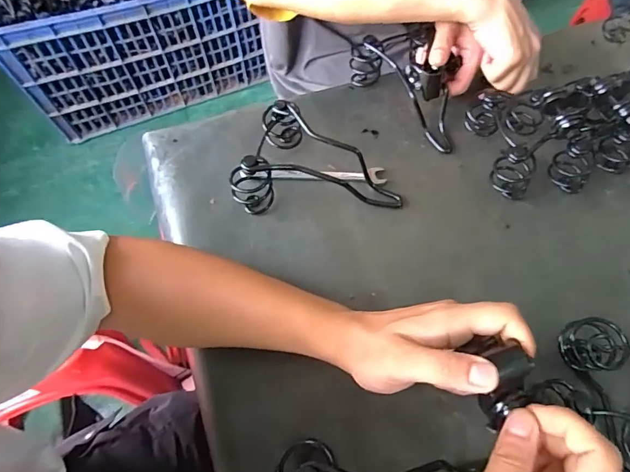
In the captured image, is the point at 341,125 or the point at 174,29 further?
the point at 174,29

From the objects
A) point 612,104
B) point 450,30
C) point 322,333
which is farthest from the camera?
point 450,30

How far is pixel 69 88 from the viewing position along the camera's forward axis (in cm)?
129.5

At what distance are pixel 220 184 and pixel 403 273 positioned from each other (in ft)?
0.748

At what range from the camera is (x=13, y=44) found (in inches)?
44.55

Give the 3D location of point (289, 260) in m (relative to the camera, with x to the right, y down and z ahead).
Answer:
(-0.024, 0.025, 0.433)

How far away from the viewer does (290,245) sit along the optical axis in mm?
442

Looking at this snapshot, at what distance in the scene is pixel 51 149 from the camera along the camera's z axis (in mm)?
1453

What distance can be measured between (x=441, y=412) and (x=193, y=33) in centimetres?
130.4

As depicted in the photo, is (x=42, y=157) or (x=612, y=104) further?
(x=42, y=157)

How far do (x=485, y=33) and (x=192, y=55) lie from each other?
1134 millimetres

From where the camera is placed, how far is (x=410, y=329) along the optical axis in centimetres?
28.3

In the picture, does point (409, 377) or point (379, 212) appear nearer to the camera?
point (409, 377)

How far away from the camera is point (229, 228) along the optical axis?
460 mm

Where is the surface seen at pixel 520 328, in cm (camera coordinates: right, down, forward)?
(14.1, 6.3, 26.9)

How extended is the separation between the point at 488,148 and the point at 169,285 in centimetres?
39.4

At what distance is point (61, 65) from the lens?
1.232 meters

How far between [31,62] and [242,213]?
1.094 meters

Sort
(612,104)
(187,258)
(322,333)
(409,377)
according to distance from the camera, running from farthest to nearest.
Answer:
(612,104) > (187,258) > (322,333) > (409,377)

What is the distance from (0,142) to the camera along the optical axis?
1490 millimetres

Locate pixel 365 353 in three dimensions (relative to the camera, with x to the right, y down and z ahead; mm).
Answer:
(38, 84, 296)

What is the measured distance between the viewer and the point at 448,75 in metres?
0.505
